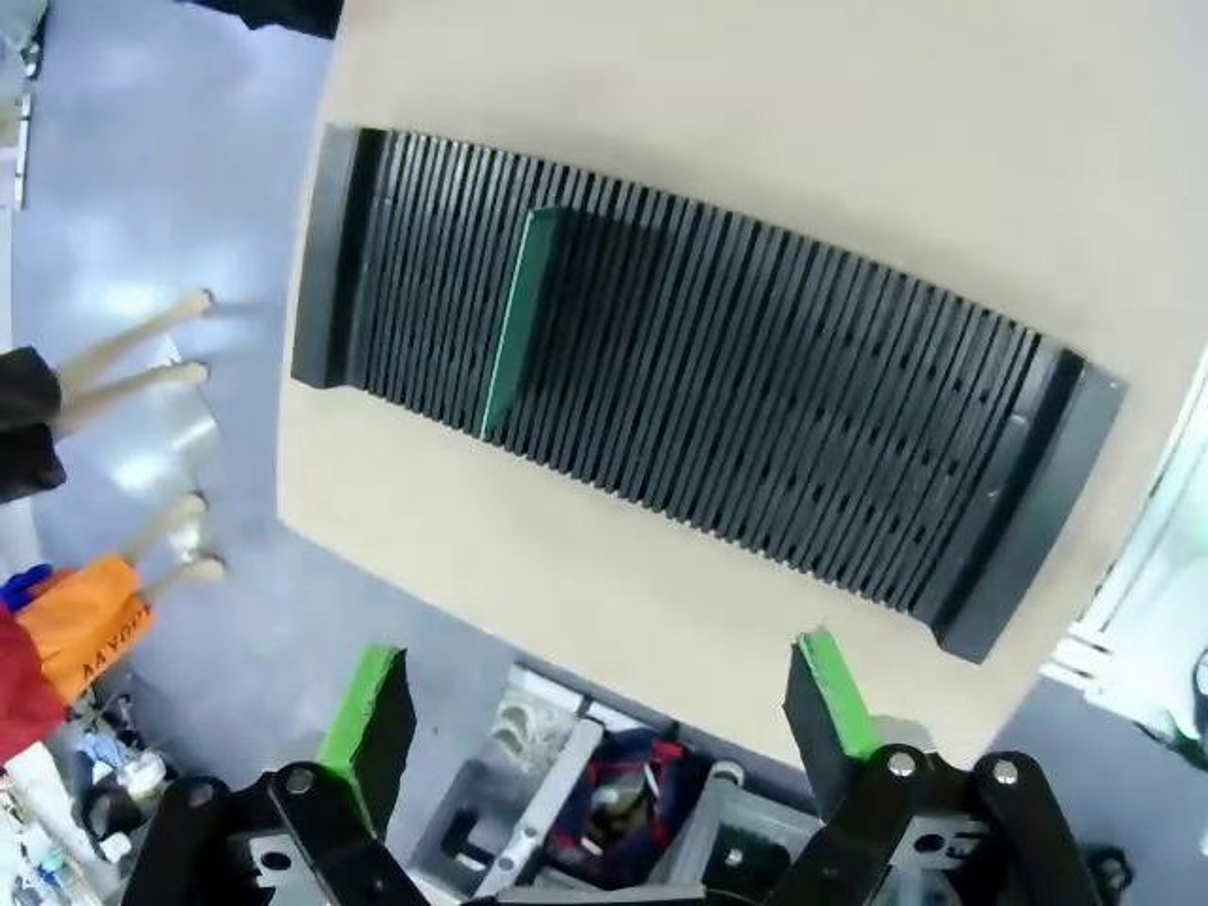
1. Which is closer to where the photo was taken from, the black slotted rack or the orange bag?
the black slotted rack
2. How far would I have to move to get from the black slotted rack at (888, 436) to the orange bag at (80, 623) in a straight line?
2.049 metres
